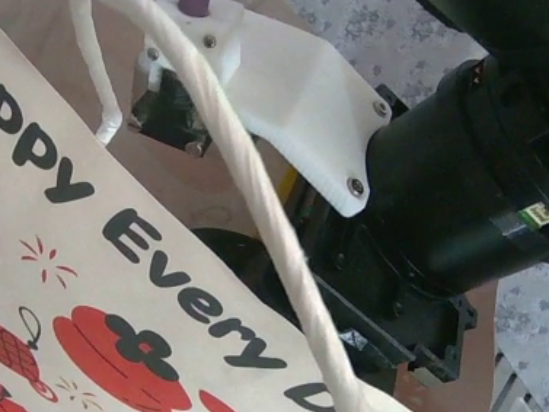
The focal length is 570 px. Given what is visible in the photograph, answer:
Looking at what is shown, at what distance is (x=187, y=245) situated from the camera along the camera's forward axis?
0.148 metres

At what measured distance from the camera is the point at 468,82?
0.158 m

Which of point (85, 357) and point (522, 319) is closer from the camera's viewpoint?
point (85, 357)

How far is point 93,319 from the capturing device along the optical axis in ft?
0.625

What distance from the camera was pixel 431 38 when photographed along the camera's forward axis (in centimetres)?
70.3

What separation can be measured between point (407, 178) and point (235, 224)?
12.3 centimetres

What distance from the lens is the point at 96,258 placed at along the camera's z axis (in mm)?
172

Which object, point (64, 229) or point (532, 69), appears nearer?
point (532, 69)

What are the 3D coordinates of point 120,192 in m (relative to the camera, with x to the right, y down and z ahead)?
(-0.042, -0.004, 0.152)

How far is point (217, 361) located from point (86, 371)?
2.90 inches

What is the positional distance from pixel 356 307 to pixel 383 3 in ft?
2.109

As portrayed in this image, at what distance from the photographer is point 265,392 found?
167mm

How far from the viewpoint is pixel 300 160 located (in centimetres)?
16.0

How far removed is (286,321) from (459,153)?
61 mm

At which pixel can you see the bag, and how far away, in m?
[104, 328], 0.191 m

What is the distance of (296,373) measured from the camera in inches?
6.22

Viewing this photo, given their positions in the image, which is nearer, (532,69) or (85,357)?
(532,69)

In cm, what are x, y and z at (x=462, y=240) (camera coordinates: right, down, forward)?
(4.9, 1.0, 15.8)
